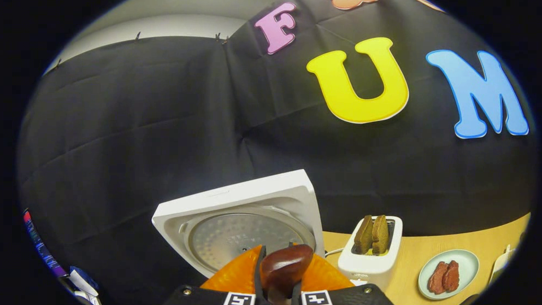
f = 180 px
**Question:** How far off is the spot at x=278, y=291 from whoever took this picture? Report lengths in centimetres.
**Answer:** 7.1

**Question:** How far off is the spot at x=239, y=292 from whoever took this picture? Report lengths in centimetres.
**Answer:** 6.3

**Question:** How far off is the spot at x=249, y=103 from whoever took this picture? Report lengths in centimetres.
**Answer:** 84.1

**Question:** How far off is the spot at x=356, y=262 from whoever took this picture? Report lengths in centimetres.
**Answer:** 26.1

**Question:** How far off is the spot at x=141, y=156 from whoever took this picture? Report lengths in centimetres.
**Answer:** 64.6

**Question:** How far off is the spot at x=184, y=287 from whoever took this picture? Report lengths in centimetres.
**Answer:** 5.4

